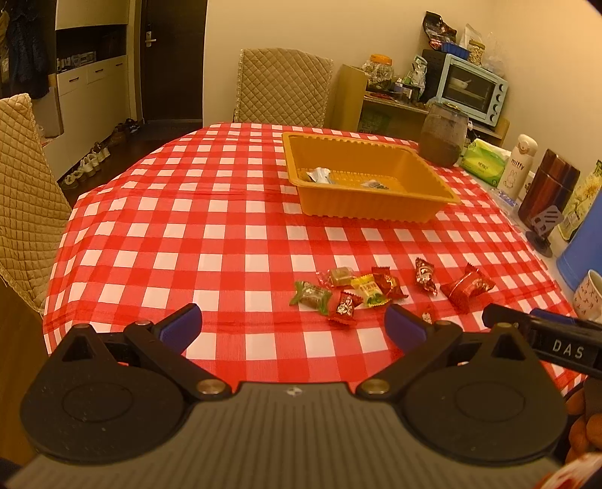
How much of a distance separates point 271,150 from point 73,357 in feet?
1.84

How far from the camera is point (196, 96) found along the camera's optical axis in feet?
8.72

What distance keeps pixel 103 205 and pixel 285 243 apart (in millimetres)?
301

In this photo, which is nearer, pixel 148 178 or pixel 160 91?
pixel 148 178

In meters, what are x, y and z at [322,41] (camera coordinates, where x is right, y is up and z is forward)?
(0.149, 1.017, 1.195)

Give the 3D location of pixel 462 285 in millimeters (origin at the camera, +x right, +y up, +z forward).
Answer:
(208, -60, 298)

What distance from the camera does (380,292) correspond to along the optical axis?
0.978 ft

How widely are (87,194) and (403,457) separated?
55.5 centimetres

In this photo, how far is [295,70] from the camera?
3.661 feet

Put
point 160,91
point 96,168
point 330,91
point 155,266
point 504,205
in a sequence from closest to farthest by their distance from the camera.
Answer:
point 155,266 < point 504,205 < point 330,91 < point 96,168 < point 160,91

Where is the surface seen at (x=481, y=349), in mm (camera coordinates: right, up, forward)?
(58, -35, 67)

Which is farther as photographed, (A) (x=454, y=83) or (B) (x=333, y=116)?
(B) (x=333, y=116)

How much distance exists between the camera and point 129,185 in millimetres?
413

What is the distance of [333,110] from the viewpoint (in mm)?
1429

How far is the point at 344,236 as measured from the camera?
1.266ft

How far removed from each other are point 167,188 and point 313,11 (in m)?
1.30

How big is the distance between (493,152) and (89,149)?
278.9 cm

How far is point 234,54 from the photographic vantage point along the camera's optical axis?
121.0 centimetres

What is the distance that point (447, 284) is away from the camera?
0.32 m

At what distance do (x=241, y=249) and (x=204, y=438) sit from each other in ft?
1.00

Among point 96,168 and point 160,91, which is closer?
point 96,168

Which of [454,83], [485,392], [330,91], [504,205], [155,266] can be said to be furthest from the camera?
[330,91]

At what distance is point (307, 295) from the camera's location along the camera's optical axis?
0.28 metres
